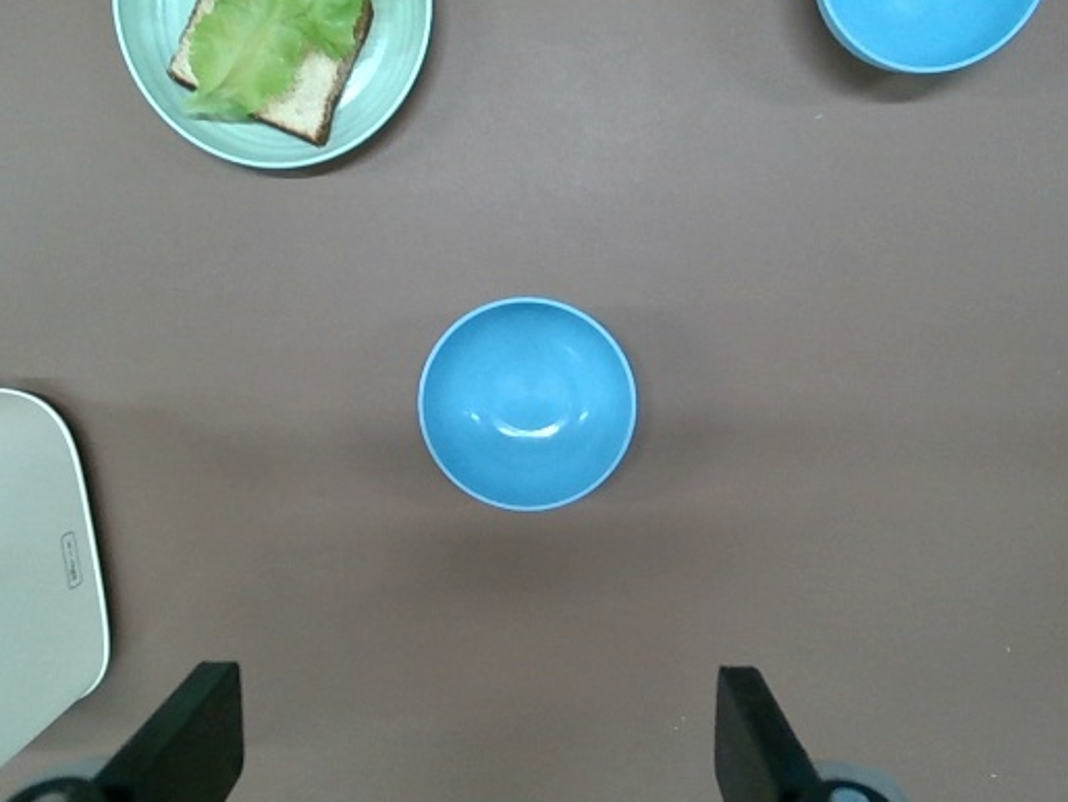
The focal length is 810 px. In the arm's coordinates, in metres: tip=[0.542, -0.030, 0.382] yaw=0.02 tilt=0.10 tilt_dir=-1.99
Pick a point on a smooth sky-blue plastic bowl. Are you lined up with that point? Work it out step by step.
Smooth sky-blue plastic bowl: at (524, 395)
Where the gripper would land: (543, 371)
Error right in the image ≈ -0.012 m
Error up in the image ≈ -0.016 m
Image right, in the arm's axes = (cos(yaw), sin(yaw)) = (cos(0.02), sin(0.02)) = (1.000, 0.020)
Image up, in the arm's axes = (-sin(yaw), cos(yaw)) = (-0.020, 1.000)
Move = error right · image right + error up · image up = -0.012 · (1.000, 0.020) + (-0.016) · (-0.020, 1.000) = (-0.012, -0.016) m
Target = tip + move = (0.542, -0.030) + (-0.012, -0.016) = (0.530, -0.046) m
Length of the move = √((-0.012)² + (-0.016)²) = 0.02000 m
Lined up (within 0.02 m)? 0.02000 ≥ 0.02, so no
